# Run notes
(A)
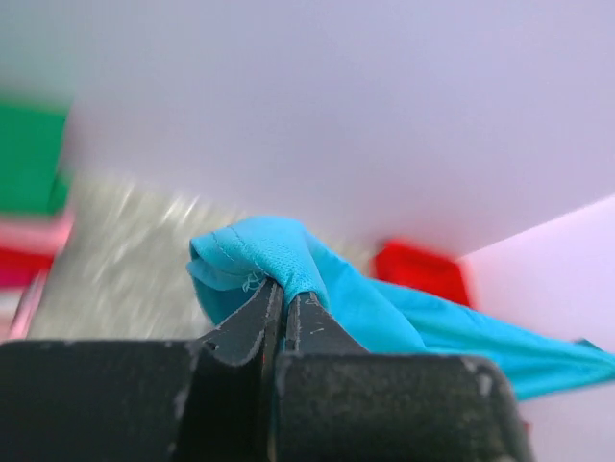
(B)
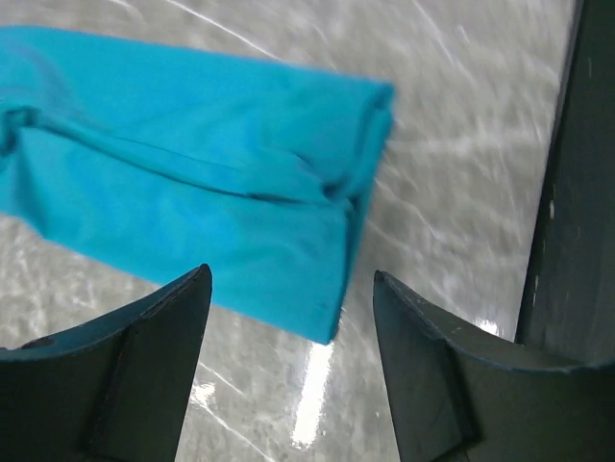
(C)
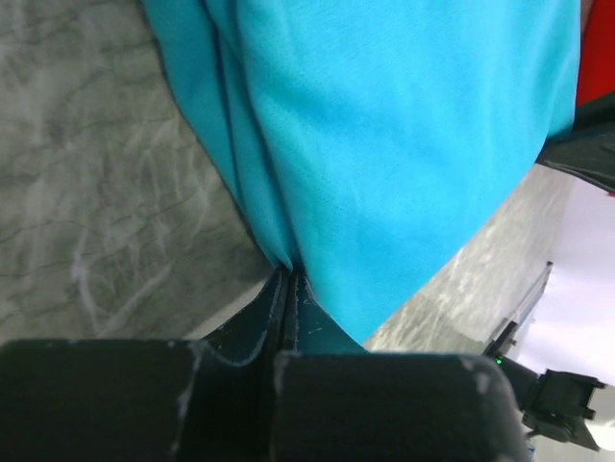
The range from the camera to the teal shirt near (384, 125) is 142 mm.
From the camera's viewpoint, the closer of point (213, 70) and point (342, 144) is point (213, 70).
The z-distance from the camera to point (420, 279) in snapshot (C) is 185 mm.
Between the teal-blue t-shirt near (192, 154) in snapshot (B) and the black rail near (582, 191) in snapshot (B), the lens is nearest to the black rail.
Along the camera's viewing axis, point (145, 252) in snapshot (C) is 116 mm out.
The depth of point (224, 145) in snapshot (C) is 118 mm.
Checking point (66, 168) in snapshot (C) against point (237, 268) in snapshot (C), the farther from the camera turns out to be point (237, 268) in snapshot (C).
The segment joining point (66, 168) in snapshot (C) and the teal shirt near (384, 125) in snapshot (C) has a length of 105 mm.
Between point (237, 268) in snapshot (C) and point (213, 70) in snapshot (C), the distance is 71 mm.
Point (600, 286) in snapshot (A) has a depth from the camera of 724 mm.
